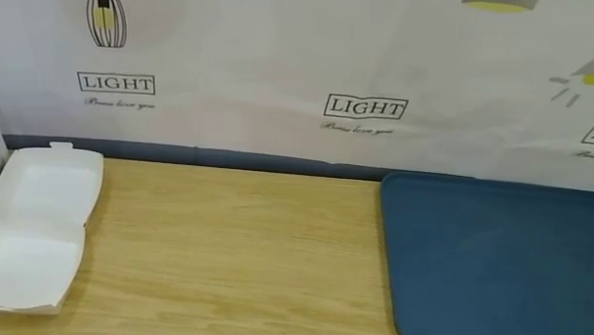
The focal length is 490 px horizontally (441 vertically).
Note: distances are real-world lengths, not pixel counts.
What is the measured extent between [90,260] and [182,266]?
0.346 ft

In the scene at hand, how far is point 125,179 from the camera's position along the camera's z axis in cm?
60.6

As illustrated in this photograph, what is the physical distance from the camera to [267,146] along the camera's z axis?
0.65 metres

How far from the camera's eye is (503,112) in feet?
2.00

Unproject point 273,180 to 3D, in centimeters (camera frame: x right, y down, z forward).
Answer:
(-3.1, 1.9, 65.2)

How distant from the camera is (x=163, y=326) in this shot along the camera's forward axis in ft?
1.55

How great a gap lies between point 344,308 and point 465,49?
320 millimetres

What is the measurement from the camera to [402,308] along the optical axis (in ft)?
1.77

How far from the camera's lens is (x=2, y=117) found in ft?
1.91

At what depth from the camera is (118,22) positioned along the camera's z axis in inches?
19.75

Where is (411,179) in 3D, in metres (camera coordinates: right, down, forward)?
(0.145, 0.019, 0.685)

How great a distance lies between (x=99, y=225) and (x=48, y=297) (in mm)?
135

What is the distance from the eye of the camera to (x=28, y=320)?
0.45 m

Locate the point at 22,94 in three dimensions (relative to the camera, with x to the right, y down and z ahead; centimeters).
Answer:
(-33.5, -10.3, 56.0)

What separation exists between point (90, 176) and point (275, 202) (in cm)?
23.3

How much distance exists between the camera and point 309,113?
61.2cm
